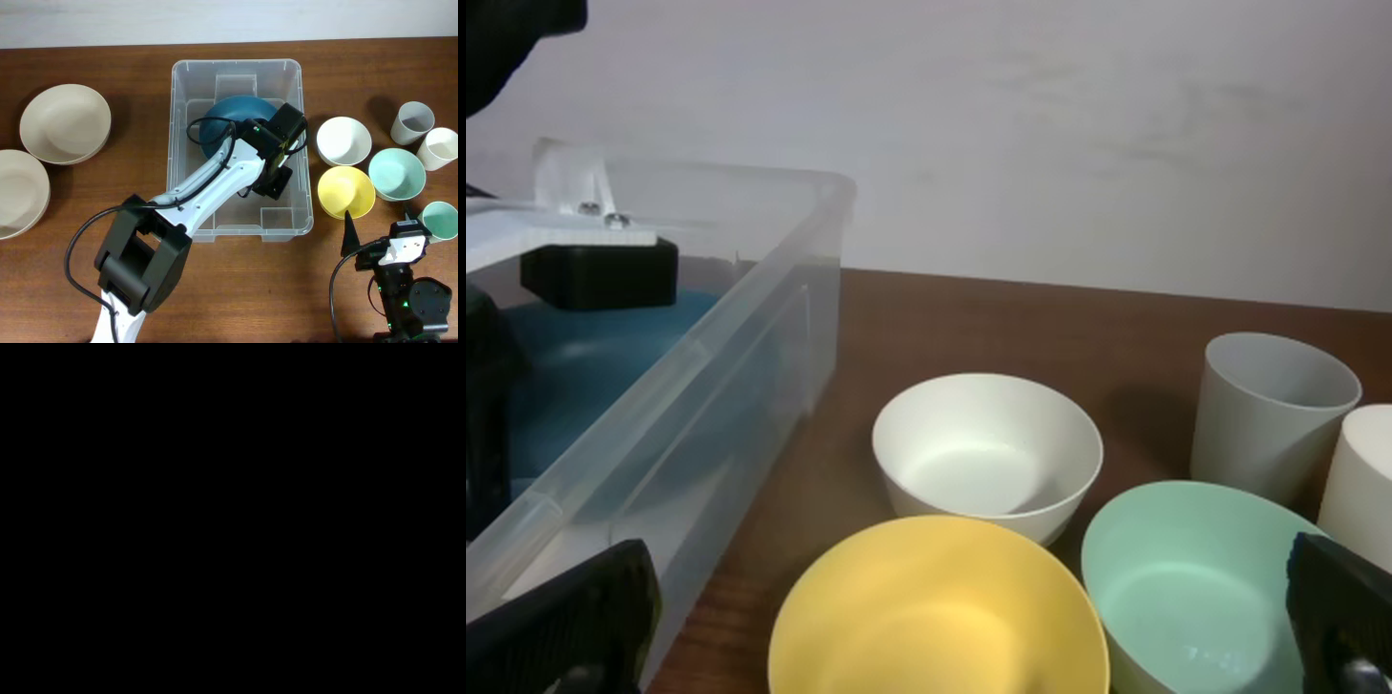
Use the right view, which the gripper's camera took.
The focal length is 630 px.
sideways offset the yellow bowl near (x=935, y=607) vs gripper Left: 0.4 inches
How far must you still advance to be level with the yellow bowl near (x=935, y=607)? 5.2 inches
